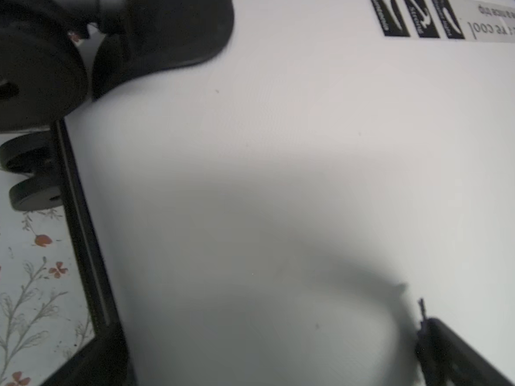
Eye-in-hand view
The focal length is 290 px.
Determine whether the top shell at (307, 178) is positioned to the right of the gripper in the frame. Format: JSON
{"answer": true}
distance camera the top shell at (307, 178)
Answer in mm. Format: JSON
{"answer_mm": 99}
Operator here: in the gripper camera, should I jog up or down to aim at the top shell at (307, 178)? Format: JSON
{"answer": "up"}
